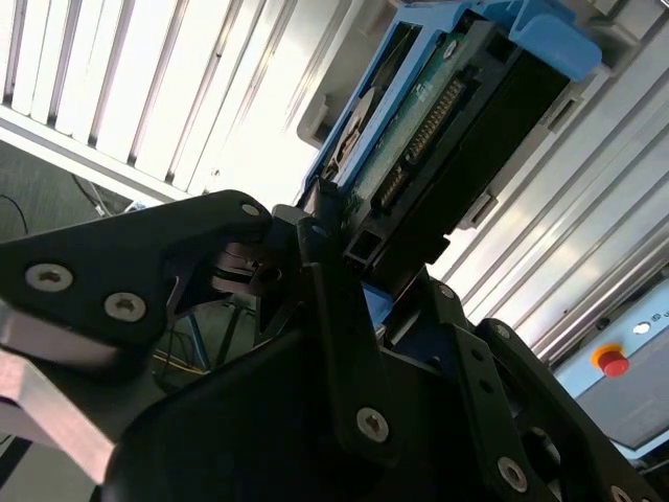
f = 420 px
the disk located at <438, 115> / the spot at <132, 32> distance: 0.360 m
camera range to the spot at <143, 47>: 0.365 m
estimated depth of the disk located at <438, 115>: 0.104 m
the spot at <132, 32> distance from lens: 0.359 m
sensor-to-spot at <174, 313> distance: 0.096 m
